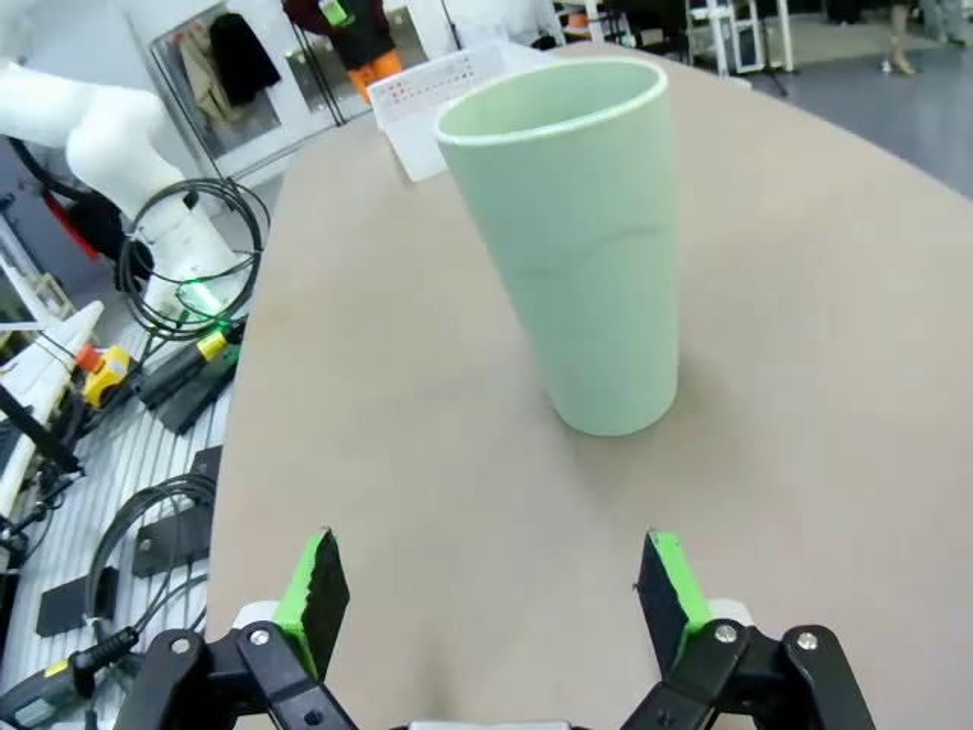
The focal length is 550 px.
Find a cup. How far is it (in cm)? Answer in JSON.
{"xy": [587, 244], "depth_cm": 17.8}
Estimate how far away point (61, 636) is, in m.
0.45
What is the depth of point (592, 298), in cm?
19.6
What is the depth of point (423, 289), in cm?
40.8
